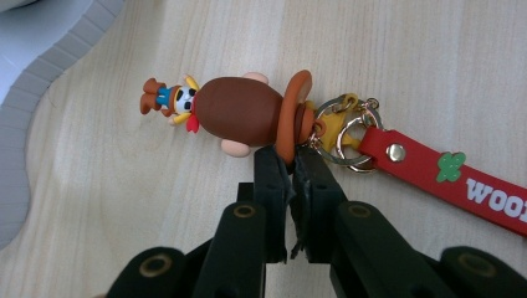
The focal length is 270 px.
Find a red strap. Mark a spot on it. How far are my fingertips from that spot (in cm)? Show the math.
Where the fingertips would meet: pixel (288, 164), depth ≈ 11.2 cm
Red strap: pixel (453, 180), depth ≈ 10.0 cm
Forward = object depth − fingertip depth = 10.0 − 11.2 = -1.2 cm
Right of the fingertips ≈ 6.1 cm
Down from the fingertips ≈ 0.5 cm
Straight-line distance = √(forward² + right² + down²) = √((-1.2)² + 6.1² + 0.5²) = 6.2 cm
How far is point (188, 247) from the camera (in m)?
0.12
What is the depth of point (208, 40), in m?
0.14
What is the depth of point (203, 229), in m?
0.12
